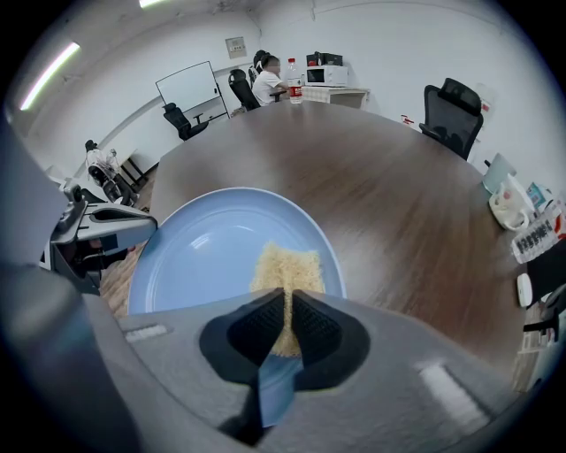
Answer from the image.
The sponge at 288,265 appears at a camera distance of 12 cm.
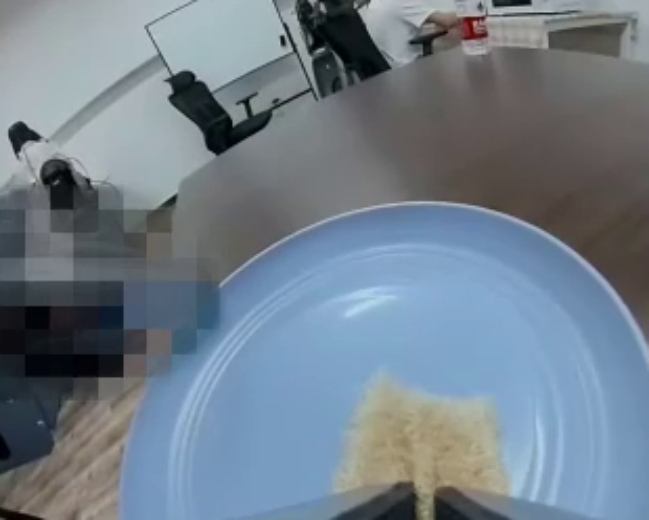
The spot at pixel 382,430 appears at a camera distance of 11 cm.
